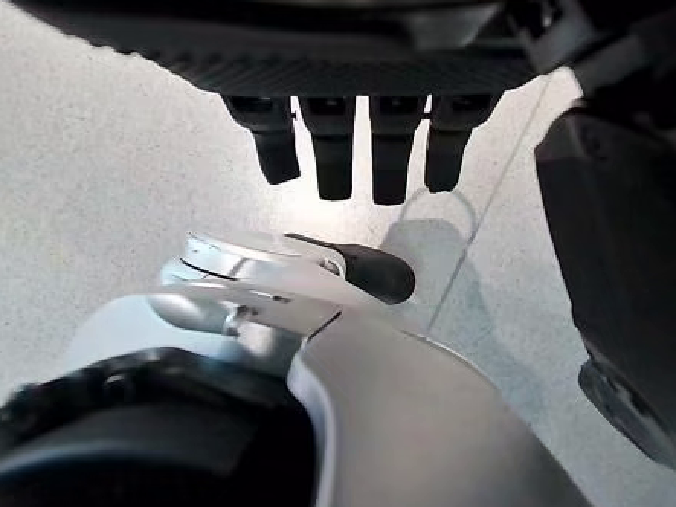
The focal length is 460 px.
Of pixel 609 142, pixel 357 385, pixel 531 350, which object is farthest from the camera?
pixel 531 350

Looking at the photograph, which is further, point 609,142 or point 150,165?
point 150,165

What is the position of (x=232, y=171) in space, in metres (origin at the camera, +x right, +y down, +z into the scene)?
(-0.126, -0.099, 0.566)

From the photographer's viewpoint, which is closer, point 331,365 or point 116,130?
point 331,365

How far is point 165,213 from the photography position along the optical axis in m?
0.573

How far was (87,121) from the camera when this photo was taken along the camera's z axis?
1.890 ft

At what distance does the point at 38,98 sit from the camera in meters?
0.583

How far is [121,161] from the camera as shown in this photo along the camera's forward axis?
573 mm

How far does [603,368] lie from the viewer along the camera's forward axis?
0.066m

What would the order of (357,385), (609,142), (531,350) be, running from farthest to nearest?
(531,350) → (357,385) → (609,142)

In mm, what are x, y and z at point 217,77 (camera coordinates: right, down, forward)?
(-19, -28, 74)

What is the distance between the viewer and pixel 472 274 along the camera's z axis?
548mm

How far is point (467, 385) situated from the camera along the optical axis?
76mm

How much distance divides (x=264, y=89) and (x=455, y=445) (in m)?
0.063

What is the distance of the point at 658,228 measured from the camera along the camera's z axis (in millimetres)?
46

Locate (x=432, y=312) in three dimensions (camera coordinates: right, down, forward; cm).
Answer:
(11.6, 7.2, 55.3)

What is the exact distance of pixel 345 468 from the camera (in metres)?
0.049

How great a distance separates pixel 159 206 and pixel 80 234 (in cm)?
10.3

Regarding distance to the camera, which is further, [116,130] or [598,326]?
[116,130]

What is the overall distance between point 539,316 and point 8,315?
2.122 feet

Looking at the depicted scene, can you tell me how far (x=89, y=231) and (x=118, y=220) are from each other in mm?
38

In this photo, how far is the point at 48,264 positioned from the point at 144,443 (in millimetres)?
621

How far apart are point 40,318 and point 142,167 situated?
0.223 metres
